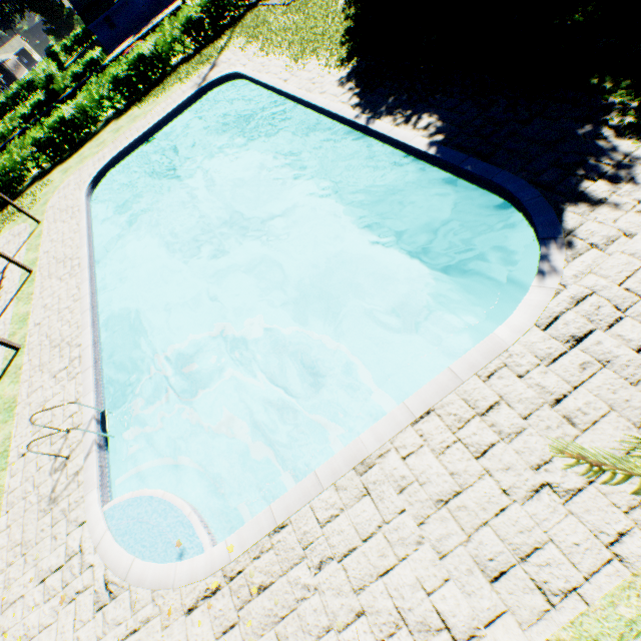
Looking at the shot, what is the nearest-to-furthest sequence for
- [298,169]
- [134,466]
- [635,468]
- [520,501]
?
[635,468] < [520,501] < [134,466] < [298,169]

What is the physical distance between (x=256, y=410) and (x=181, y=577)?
10.3ft

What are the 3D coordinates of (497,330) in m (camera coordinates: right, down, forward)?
(2.60, 0.14, 4.71)

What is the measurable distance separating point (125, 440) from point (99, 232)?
1108 centimetres

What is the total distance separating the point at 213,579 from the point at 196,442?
2772 millimetres

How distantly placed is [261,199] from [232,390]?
9381 mm

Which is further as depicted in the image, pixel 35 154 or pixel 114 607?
pixel 35 154

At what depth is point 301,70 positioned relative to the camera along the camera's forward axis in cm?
1273

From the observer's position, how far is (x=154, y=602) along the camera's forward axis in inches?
188

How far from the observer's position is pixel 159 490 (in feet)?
19.1

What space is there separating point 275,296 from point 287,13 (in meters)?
17.6

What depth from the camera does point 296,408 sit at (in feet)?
22.6

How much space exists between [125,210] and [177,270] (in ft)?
25.2

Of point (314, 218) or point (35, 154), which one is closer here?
point (314, 218)

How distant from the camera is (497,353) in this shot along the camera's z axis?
14.9 ft

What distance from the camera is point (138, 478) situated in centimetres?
657

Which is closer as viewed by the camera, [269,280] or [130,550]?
[130,550]

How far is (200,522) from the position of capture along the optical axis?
17.2 ft

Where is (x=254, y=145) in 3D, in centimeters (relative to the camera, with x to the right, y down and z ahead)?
(-362, -965, 1770)

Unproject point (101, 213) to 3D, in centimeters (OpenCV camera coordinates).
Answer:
(-1105, -539, 1619)

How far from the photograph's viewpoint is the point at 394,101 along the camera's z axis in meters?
8.95

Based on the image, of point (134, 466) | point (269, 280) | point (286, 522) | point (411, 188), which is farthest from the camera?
point (269, 280)

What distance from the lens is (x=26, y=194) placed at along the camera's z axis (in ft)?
68.0
